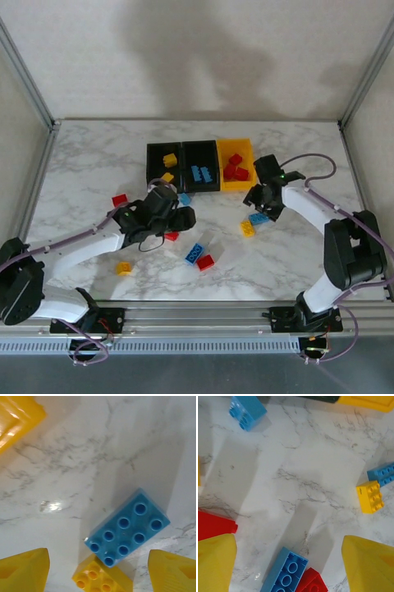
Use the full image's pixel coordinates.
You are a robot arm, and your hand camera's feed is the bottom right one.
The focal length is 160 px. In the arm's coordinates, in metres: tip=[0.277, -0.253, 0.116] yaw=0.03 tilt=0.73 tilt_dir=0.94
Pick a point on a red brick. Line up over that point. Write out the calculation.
Red brick: at (206, 527)
Where the gripper would land: (247, 521)
Offset right in the picture ≈ -0.044 m
Offset up in the picture ≈ 0.001 m
Picture right, in the arm's axes = (cos(yaw), sin(yaw)) = (cos(0.03), sin(0.03)) = (1.000, 0.030)
Picture up, in the arm's axes = (-sin(yaw), cos(yaw)) = (-0.030, 1.000)
Move = offset right * picture right + offset up * picture up = -0.044 * (1.000, 0.030) + 0.001 * (-0.030, 1.000) = (-0.044, 0.000) m
Target = tip + move = (0.277, -0.253) + (-0.044, 0.000) = (0.233, -0.253) m
Distance to move = sqrt((-0.044)^2 + 0.000^2) = 0.044 m
Lined up to begin with (within 0.02 m)? 0.044 >= 0.02, so no
